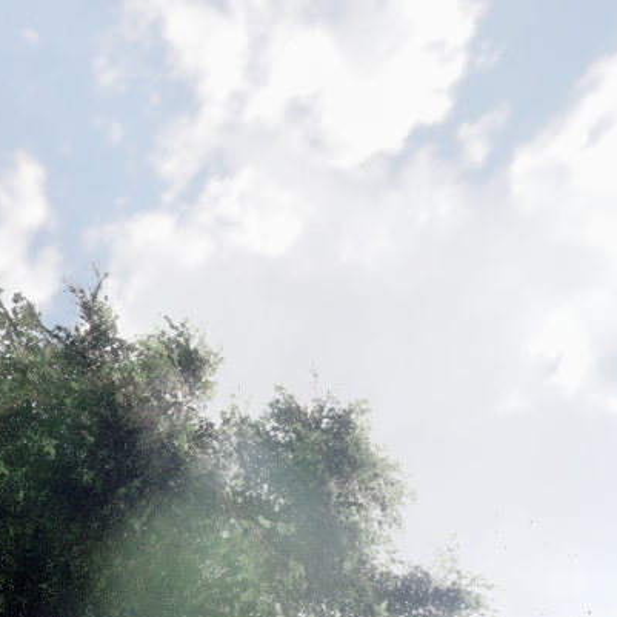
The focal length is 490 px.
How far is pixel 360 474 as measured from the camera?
4686mm

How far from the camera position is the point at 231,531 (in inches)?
120

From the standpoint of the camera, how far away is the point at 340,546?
496 centimetres

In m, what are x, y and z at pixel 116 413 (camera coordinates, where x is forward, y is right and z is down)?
(3.29, -1.37, 0.76)

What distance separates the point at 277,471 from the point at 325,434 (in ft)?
3.87

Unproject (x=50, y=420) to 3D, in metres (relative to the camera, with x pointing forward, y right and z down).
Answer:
(2.89, -1.64, 0.72)

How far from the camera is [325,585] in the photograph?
5.12m

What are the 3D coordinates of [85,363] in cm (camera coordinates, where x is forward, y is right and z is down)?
(576, -276, 72)

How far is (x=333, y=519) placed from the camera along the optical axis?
5.03m

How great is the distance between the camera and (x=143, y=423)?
332 cm

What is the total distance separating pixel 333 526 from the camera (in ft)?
16.6

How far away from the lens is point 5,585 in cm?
405

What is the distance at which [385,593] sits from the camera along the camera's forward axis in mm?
5842
